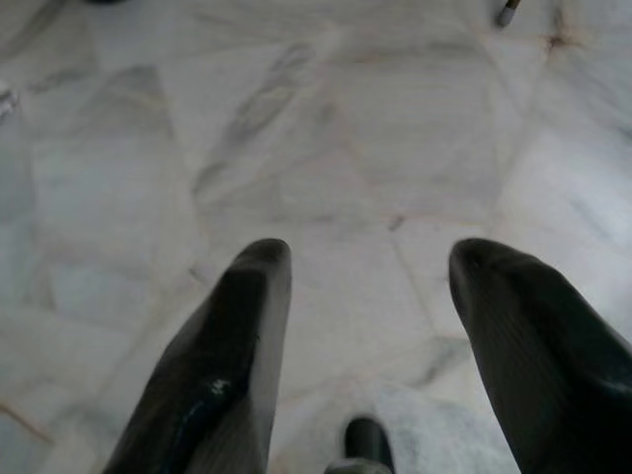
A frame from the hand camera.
the point at [38, 173]-the point at [585, 206] closer to camera = the point at [585, 206]
the point at [325, 67]/the point at [513, 282] farther from lens = the point at [325, 67]
depth reading for the point at [322, 43] = 35 inches
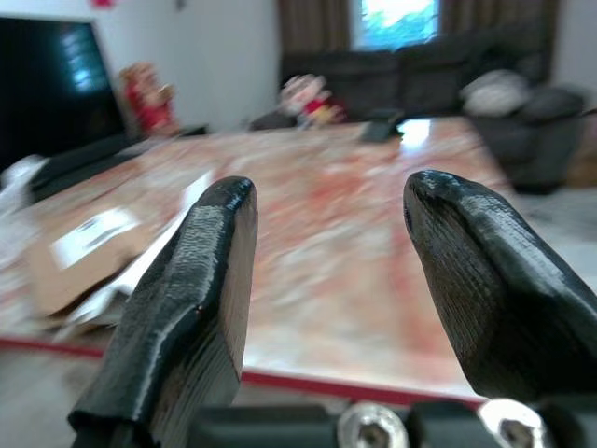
the point at [284, 310]-the point at [494, 266] closer to camera = the point at [494, 266]
the point at [490, 251]/the point at [285, 290] farther from lens = the point at [285, 290]
depth reading for the point at [97, 277] = 16 inches
